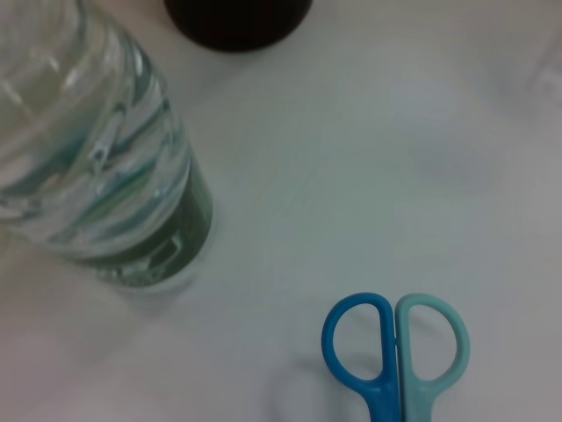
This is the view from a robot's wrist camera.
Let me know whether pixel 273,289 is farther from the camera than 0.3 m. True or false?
false
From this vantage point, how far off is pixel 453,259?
0.24 m
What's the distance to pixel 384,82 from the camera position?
0.27 m
